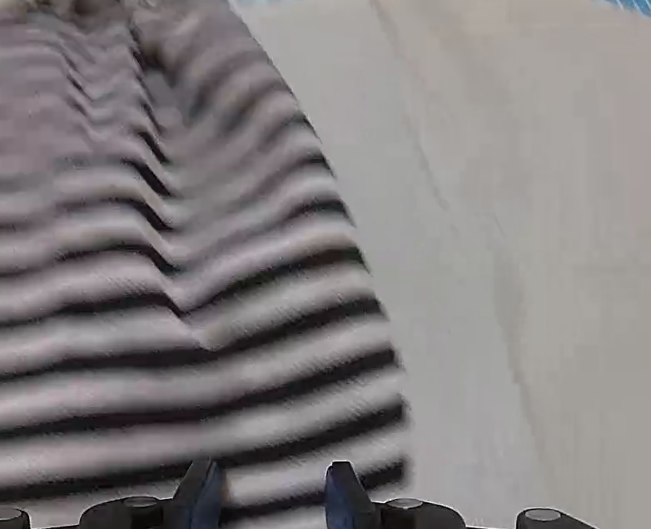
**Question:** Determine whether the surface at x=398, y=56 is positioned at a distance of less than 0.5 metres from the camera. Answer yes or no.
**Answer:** yes

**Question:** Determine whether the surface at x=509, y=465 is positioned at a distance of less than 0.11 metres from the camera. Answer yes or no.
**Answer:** no

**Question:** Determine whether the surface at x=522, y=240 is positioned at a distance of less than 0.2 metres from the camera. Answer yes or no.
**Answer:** no

